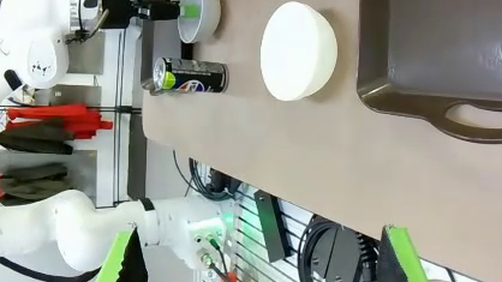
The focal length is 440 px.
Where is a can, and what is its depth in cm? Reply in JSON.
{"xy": [174, 76], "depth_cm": 67.0}
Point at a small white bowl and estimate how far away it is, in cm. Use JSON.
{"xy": [198, 28], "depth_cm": 74.3}
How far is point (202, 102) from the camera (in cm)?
80.8
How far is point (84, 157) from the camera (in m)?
3.80
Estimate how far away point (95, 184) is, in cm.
389.9
